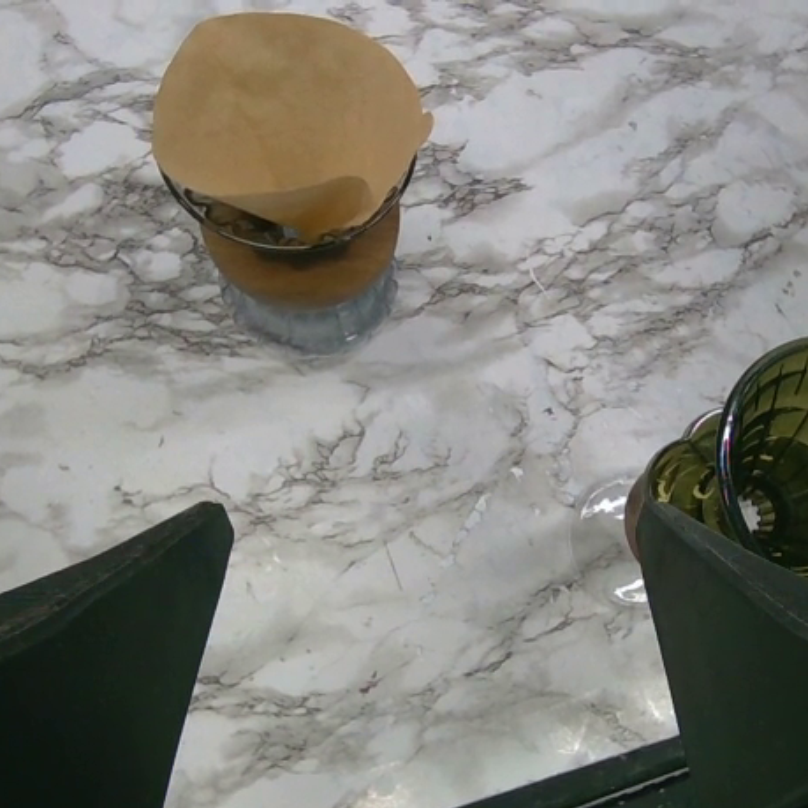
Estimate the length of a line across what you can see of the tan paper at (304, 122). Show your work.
Real span ≈ 10.6 cm
Opposite edges: (169, 66), (406, 165)
Span in the image = sqrt((406 - 169)^2 + (165 - 66)^2) = 257 px
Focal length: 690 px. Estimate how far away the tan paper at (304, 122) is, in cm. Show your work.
Depth = focal length * real span / span in the image = 690 * 10.6 / 257 = 28.5 cm
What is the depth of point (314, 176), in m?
0.299
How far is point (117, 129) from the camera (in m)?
0.466
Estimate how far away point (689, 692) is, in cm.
11.8
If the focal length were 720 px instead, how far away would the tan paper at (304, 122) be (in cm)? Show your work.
Depth = focal length * real span / span in the image = 720 * 10.6 / 257 = 29.7 cm
